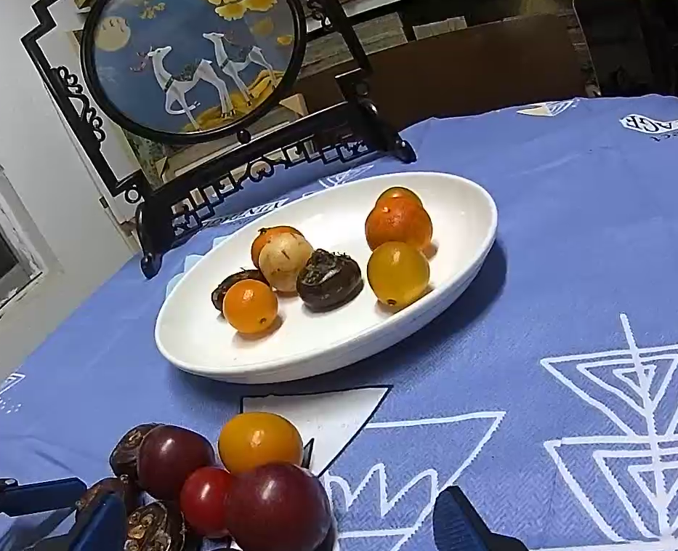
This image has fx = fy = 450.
- Q: distance between pixel 310,279 and pixel 118,451?
Options: 6.3 inches | 4.4 inches | 3.0 inches
- 6.3 inches
- Along the viewing direction, how far away is pixel 448,244?
Options: 22.0 inches | 12.2 inches
- 12.2 inches
- Find the real distance, not the image one, between pixel 233,375 and pixel 634,515.
Options: 3.8 inches | 7.6 inches | 0.9 inches | 1.9 inches
- 7.6 inches
